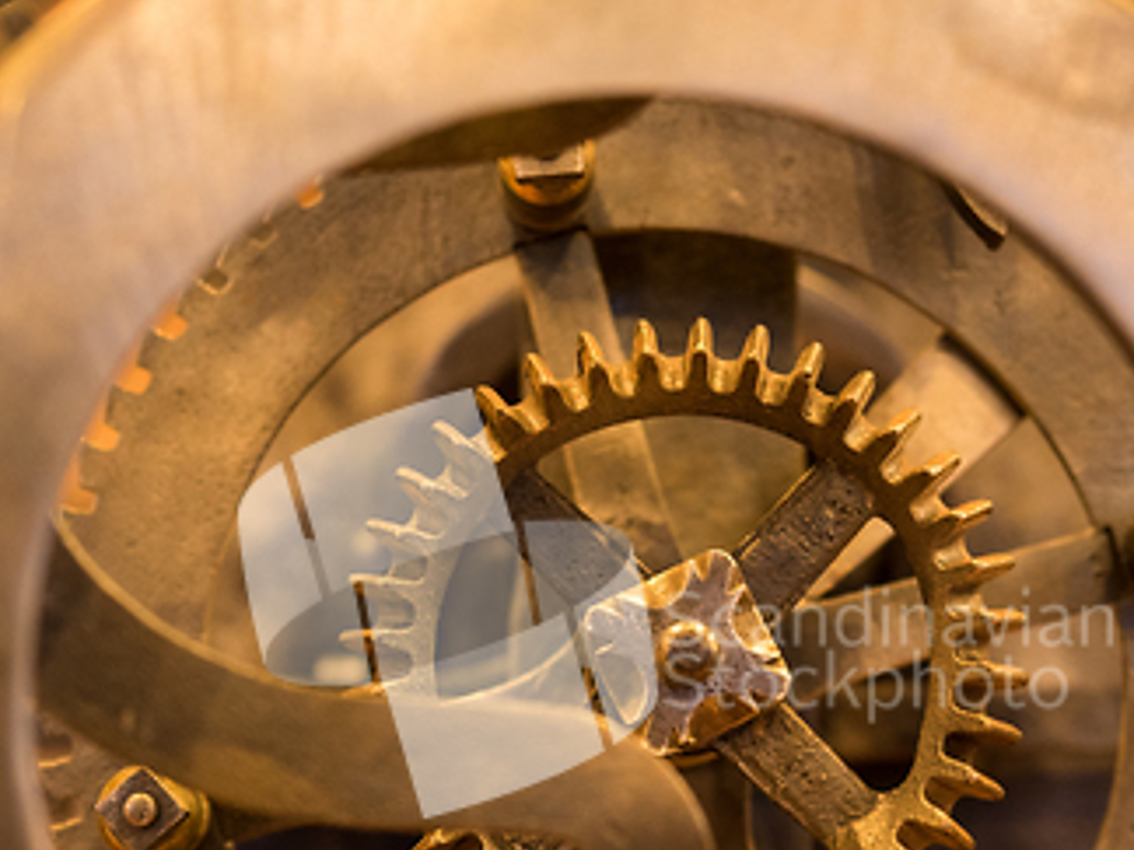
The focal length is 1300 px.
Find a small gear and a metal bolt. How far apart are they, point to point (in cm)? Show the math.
Small gear: pixel (936, 568), depth ≈ 19.4 cm
Metal bolt: pixel (152, 816), depth ≈ 20.3 cm
Offset in the image plane ≈ 12.7 cm
Depth offset = 20.3 - 19.4 = 0.9 cm
Distance = √(offset in the image plane² + depth offset²) = √(12.7² + 0.9²) = 12.7 cm
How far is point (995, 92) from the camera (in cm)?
13.6
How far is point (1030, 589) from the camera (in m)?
0.223
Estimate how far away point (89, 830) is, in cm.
21.0
